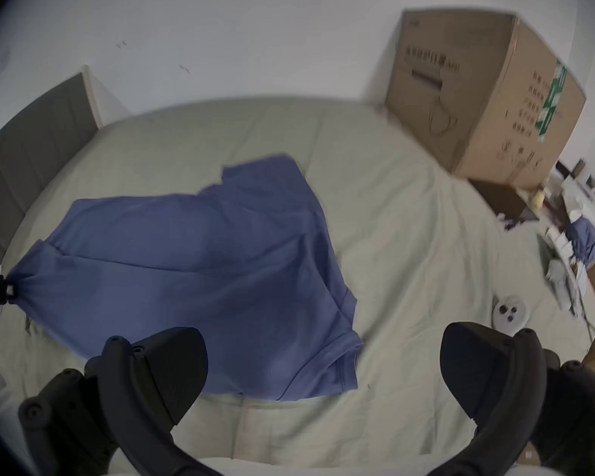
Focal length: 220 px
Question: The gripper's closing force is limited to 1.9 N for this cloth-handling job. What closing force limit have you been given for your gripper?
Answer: 1.9 N

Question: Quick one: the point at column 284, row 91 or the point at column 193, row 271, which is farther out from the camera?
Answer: the point at column 284, row 91

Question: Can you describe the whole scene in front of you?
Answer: A piece of blue fabric lies partly folded on a bed or similar surface covered with a pale greenish sheet, and its left end is bunched up at the edge of the view. A brown cardboard box stands at the upper right, near some clutter, with a pale wall behind. Dark gripper parts show at the bottom left and bottom right.

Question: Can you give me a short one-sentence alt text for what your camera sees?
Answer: Blue cloth spread on a pale sheet, with a cardboard box behind it and dark grippers in the foreground.

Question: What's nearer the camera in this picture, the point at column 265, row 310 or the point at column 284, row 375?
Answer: It looks like the point at column 284, row 375 is nearer.

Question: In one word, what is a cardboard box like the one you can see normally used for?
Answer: Packaging

